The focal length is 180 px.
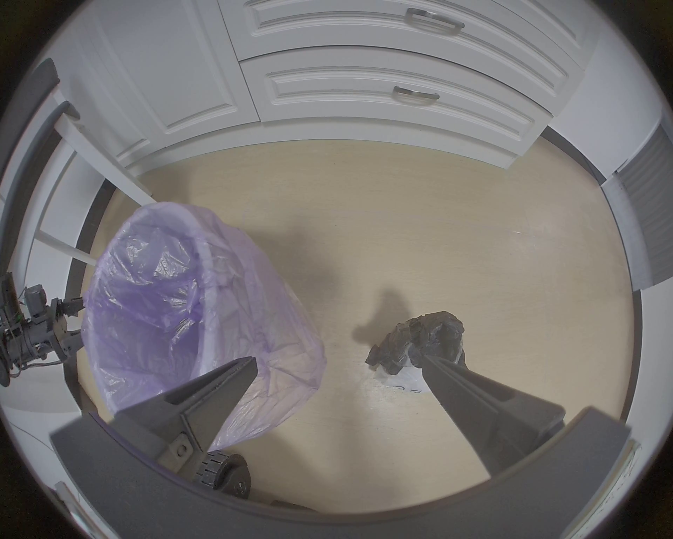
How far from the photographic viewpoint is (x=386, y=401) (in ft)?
0.93

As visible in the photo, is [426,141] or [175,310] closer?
[175,310]

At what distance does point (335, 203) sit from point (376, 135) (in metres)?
0.26

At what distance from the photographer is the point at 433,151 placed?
0.45m

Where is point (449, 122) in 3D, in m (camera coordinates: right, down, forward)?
(0.293, -0.381, 0.344)

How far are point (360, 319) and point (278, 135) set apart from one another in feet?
1.81

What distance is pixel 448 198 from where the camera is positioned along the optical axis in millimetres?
397

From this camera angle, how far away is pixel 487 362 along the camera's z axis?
11.34 inches

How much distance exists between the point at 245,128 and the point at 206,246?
21.07 inches

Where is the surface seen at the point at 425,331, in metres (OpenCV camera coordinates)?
(0.100, 0.069, 0.188)

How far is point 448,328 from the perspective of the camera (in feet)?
0.54

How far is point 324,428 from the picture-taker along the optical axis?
272 mm

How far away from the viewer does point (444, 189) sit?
15.96 inches

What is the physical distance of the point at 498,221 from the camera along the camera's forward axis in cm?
37.6

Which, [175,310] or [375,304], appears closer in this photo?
[175,310]

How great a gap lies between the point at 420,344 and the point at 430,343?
1.7cm

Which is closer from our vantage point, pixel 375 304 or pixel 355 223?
pixel 375 304

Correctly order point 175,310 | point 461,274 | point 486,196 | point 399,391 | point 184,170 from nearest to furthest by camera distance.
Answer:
point 175,310, point 399,391, point 461,274, point 486,196, point 184,170

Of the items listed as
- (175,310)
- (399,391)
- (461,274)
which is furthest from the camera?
(461,274)

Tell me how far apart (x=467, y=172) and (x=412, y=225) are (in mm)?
289

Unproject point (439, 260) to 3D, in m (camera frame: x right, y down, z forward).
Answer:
(0.216, -0.021, 0.354)

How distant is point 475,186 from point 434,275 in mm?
321

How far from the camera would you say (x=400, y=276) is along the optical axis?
13.70 inches
